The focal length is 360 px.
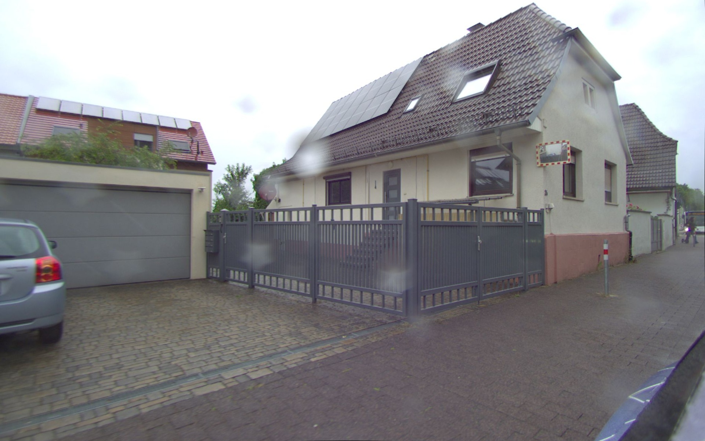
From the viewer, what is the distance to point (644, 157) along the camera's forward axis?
2333 cm

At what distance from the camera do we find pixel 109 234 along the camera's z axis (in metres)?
8.22

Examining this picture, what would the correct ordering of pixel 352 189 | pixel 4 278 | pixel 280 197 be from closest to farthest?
pixel 4 278
pixel 352 189
pixel 280 197

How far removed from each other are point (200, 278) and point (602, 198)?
38.7 ft

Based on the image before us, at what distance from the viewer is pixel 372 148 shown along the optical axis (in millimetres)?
12406

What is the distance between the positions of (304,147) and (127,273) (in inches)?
505

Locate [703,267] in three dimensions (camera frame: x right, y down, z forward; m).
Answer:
(11.12, 1.53, 11.39)

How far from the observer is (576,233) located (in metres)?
9.23

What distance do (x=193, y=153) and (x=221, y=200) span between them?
33.0ft

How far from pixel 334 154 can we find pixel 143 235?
7970mm

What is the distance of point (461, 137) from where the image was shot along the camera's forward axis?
9.30 meters

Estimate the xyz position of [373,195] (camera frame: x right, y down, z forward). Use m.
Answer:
(0.93, -0.73, 13.17)

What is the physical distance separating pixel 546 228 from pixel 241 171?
16.6 meters

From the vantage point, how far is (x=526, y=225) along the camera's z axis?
748 cm

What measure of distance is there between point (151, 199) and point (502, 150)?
8.75 m

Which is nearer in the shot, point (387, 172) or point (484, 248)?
point (484, 248)

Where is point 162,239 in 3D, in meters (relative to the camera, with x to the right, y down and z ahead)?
(-4.52, 0.55, 8.90)

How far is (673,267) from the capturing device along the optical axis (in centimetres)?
1115

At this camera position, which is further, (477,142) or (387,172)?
(387,172)

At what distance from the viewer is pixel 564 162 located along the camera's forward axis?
31.9ft

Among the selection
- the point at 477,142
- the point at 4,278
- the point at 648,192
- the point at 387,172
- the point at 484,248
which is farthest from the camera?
the point at 648,192

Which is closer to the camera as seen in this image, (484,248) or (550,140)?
(484,248)

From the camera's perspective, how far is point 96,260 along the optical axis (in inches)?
317
